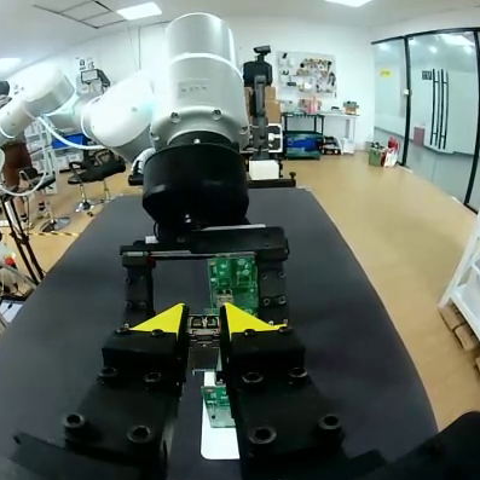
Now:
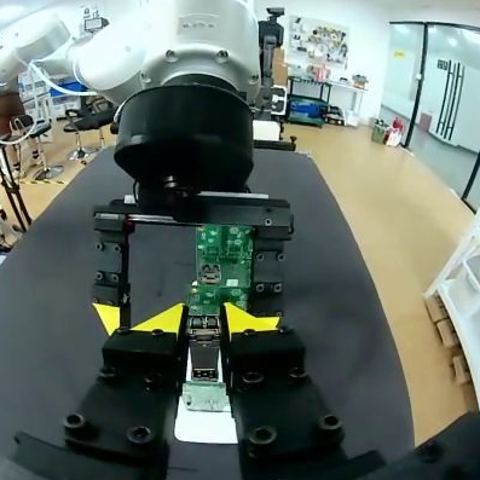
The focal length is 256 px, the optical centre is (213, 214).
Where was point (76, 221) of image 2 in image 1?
[93, 266]
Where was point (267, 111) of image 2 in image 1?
[265, 151]
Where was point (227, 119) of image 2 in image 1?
[226, 166]
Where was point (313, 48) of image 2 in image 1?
[302, 82]
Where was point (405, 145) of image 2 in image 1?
[402, 163]
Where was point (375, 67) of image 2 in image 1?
[364, 90]
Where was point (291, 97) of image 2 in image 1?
[287, 133]
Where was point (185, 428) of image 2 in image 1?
[211, 446]
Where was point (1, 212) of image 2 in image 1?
[14, 261]
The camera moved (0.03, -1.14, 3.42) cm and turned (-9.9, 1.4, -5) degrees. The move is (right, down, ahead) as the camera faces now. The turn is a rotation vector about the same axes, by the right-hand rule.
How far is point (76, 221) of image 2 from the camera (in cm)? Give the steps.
Same point in image 1: (93, 266)
Lens distortion: too large to triangulate
Depth by eye ~ 48.3 cm
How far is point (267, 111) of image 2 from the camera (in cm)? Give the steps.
Same point in image 1: (265, 151)
Lens distortion: too large to triangulate
Depth by eye ~ 240.5 cm
